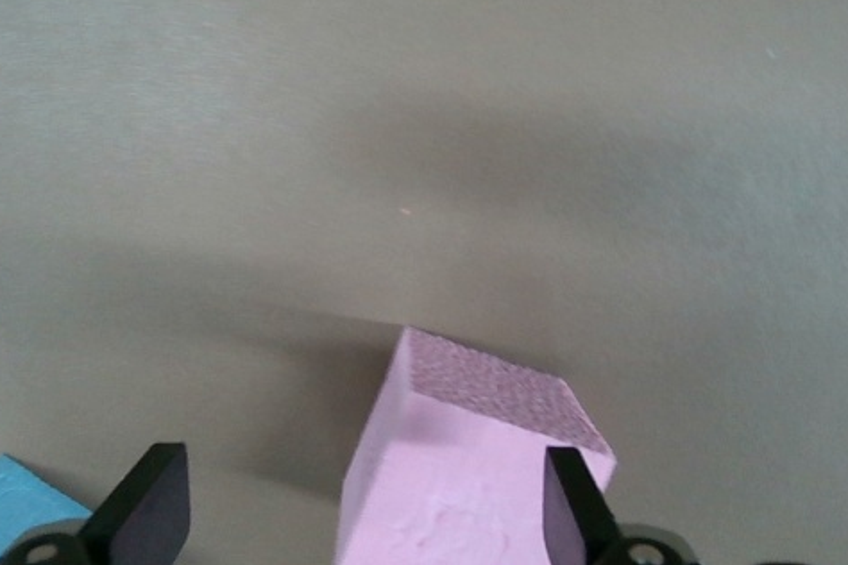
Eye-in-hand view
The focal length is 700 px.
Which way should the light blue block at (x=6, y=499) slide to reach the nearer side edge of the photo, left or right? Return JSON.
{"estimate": "left"}
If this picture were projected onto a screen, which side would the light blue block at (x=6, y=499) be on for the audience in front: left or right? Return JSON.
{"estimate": "left"}
